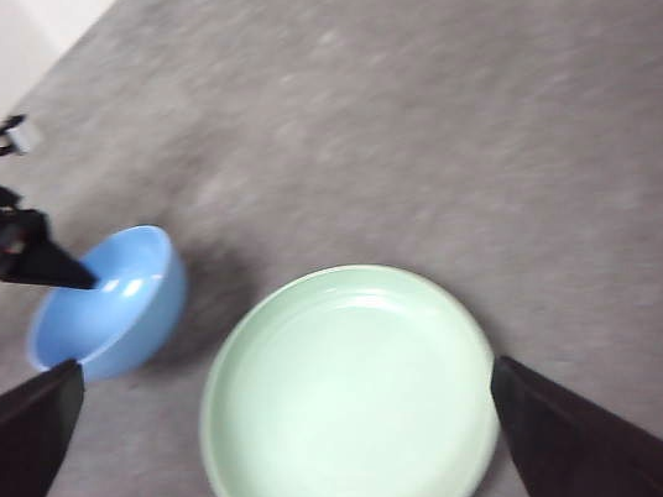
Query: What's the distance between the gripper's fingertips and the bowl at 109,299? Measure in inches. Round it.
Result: About 16 inches straight-line.
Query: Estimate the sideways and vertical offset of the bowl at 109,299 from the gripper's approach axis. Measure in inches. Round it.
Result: You'd move 6 inches left and 6 inches down.
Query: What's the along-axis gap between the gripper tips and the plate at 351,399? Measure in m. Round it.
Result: The plate at 351,399: 0.22 metres.
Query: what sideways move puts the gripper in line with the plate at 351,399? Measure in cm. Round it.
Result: Something like 4 centimetres right.
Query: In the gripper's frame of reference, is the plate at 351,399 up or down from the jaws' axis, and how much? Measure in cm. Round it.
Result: It's 17 centimetres down in the gripper's frame.
